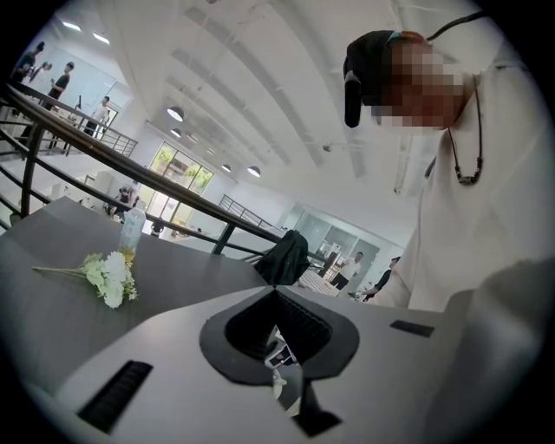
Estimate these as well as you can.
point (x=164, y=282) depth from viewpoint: 34.8 cm
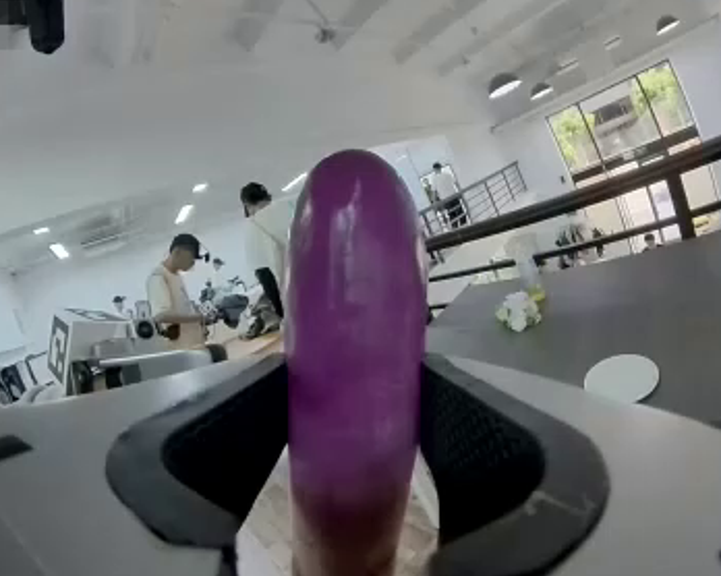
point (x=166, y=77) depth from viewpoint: 221.9 cm
